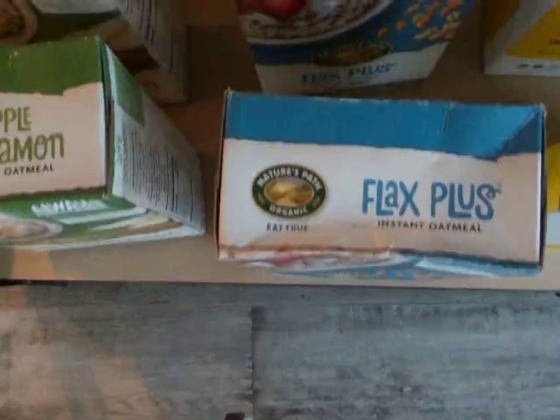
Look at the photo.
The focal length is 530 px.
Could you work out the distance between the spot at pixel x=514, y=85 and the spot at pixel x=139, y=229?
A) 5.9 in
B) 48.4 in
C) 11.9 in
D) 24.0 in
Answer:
C
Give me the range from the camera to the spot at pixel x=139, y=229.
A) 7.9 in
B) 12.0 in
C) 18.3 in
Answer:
B
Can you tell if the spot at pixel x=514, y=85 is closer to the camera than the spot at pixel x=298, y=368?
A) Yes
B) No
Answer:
A
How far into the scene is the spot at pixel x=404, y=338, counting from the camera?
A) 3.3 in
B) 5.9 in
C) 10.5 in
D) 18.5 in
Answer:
D
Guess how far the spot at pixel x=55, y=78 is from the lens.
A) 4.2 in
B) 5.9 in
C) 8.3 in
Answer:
C
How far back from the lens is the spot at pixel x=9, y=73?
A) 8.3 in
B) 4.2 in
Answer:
A
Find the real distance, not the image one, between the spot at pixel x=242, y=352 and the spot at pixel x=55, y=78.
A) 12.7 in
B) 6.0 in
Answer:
A
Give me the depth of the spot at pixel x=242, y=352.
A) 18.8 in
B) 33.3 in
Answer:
A
